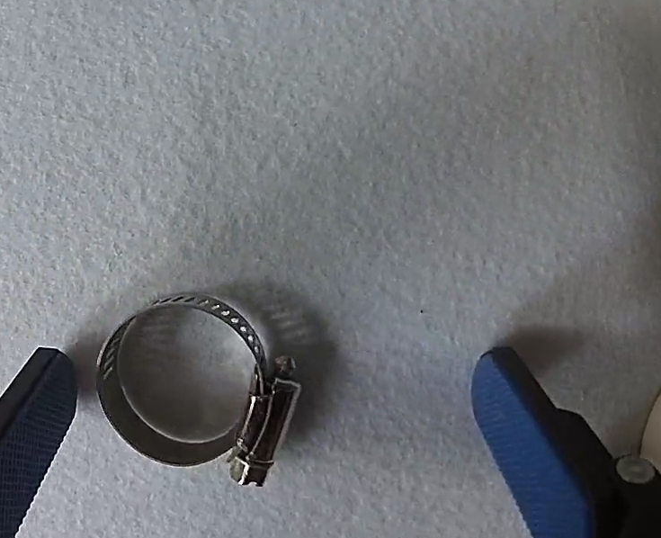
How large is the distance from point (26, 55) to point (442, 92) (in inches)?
3.99

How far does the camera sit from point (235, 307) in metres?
0.122

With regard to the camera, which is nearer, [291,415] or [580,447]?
[580,447]

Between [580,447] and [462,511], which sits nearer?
[580,447]

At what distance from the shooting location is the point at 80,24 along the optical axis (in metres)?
0.113

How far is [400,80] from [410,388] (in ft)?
0.235

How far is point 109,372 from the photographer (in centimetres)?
12.0

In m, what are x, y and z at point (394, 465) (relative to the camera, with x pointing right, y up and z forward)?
(0.016, -0.048, 0.129)

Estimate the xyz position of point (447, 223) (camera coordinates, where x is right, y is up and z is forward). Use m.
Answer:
(0.027, 0.010, 0.126)

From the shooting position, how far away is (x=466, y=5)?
0.400 feet

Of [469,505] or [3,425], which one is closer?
[3,425]

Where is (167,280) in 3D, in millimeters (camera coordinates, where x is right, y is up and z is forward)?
(-36, -3, 120)

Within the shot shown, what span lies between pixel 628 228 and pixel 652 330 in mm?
30

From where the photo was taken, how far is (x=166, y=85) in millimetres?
117

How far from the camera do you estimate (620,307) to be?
0.133 m

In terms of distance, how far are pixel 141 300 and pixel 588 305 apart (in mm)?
110

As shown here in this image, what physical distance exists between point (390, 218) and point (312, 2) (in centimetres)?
5.4

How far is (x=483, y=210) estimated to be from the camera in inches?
4.97

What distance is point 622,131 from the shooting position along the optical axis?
129mm

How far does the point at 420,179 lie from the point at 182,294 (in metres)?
0.060

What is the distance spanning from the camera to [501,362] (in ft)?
0.382
